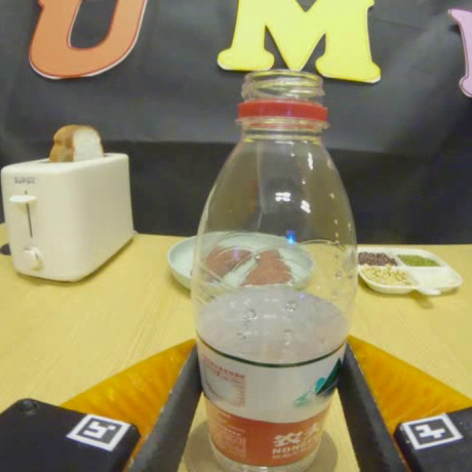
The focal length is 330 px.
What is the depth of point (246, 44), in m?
0.585
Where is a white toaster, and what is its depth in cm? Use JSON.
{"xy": [65, 197], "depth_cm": 34.0}
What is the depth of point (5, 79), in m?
0.513
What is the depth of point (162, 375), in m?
0.108
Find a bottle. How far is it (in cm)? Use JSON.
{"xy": [274, 282], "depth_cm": 10.0}
